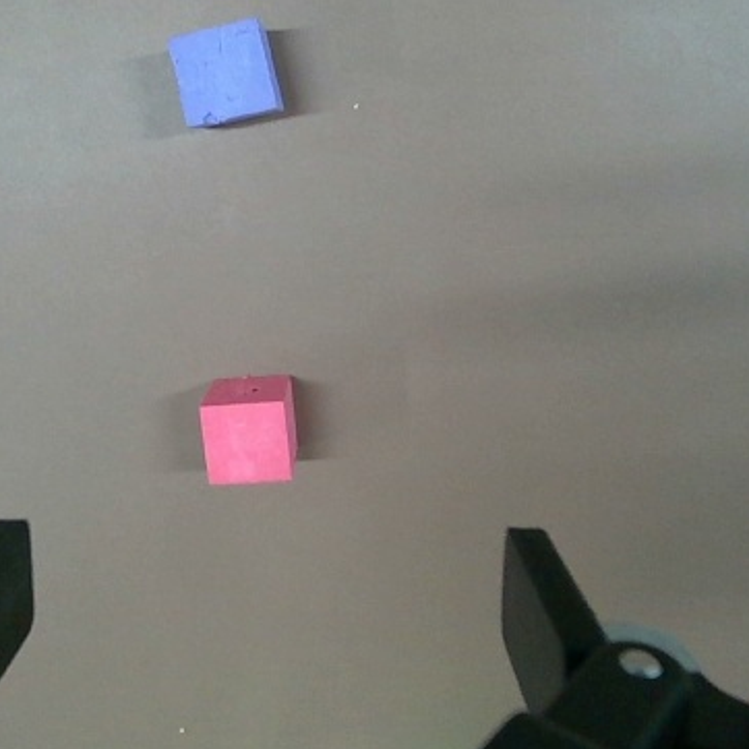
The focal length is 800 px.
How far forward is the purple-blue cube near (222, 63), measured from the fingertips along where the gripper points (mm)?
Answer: 370 millimetres
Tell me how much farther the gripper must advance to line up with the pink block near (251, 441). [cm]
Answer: 39.0 centimetres
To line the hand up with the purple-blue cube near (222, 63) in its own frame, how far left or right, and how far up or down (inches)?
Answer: 2.1 inches left; 6.5 inches up
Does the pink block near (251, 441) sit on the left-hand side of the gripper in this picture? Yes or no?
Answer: yes
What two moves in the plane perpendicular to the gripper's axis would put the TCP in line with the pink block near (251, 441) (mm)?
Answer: 38 millimetres left; 93 millimetres down
